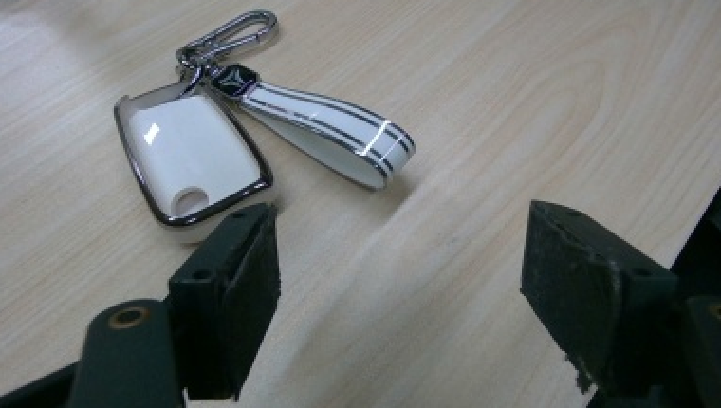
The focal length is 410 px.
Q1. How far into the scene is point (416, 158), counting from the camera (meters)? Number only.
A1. 0.157

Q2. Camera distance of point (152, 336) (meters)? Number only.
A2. 0.062

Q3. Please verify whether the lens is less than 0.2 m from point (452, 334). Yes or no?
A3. yes

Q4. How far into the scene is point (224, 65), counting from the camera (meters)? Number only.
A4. 0.184

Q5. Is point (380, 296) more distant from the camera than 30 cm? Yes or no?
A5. no

